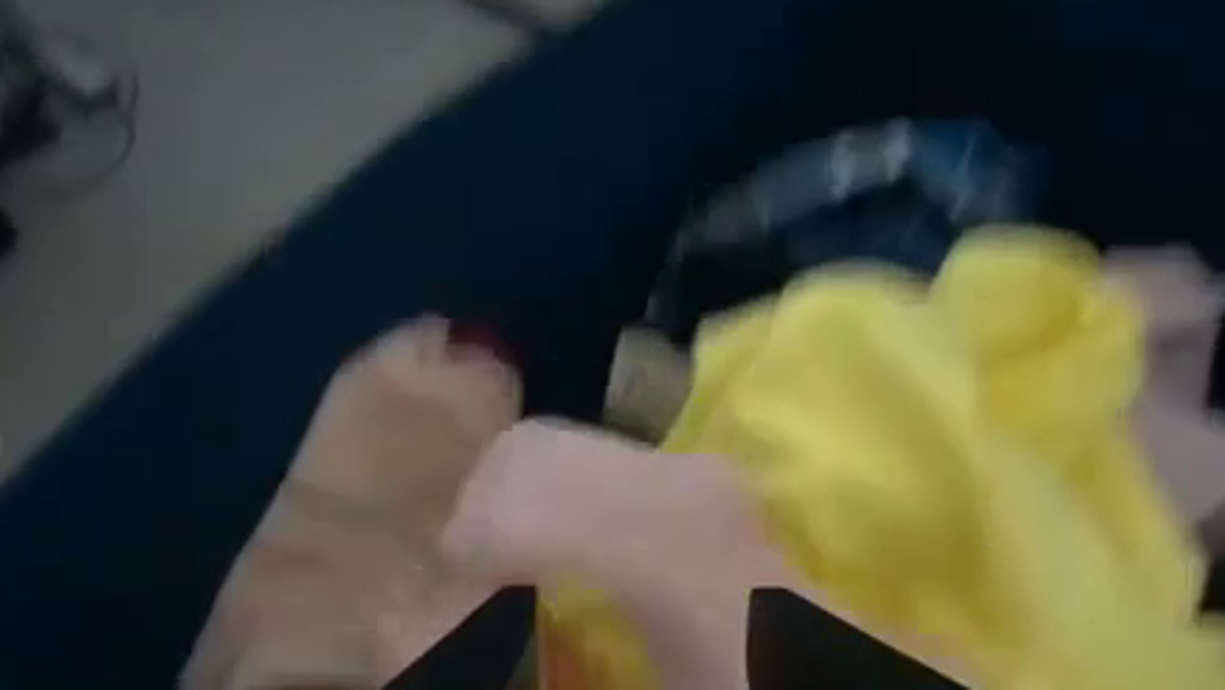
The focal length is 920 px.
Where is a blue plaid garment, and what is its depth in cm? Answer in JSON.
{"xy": [874, 195], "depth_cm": 30.7}
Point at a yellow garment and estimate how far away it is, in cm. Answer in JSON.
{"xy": [911, 409], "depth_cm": 21.9}
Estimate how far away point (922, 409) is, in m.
0.218
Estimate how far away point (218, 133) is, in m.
2.082
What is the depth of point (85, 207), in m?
1.991
